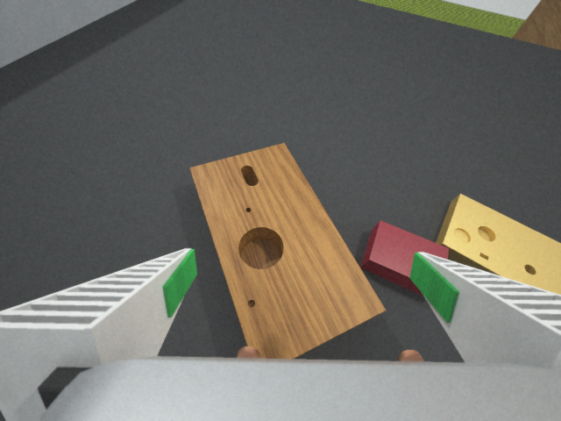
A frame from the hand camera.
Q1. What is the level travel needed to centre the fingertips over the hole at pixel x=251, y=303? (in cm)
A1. 2.9 cm.

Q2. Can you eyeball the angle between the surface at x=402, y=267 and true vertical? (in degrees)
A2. 89°.

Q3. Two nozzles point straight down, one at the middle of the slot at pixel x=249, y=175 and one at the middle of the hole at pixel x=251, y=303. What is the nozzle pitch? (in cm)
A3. 13.6 cm.

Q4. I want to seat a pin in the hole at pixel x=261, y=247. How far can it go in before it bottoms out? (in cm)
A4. 2.8 cm.

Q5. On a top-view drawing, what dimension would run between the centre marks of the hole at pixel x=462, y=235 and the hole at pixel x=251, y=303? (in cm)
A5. 24.7 cm.

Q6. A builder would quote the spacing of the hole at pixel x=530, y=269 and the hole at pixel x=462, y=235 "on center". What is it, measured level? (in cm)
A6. 7.2 cm.

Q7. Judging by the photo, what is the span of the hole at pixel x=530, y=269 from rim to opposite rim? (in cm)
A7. 1.1 cm.

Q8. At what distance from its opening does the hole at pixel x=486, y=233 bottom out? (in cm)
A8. 0.7 cm.

